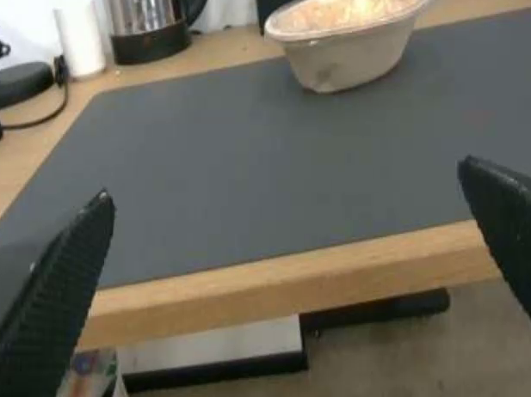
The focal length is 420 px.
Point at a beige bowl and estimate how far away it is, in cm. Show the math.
Position in the image: (348, 33)
Opposite edges: (285, 56), (426, 10)
Span in pixels = sqrt((426 - 285)**2 + (56 - 10)**2) = 148 px
Real span ~ 15.5 cm
Depth = focal length * real span / span in pixels = 420 * 15.5 / 148 = 44.0 cm
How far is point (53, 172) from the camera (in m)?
0.420
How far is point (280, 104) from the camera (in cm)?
47.7
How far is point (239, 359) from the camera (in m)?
1.290
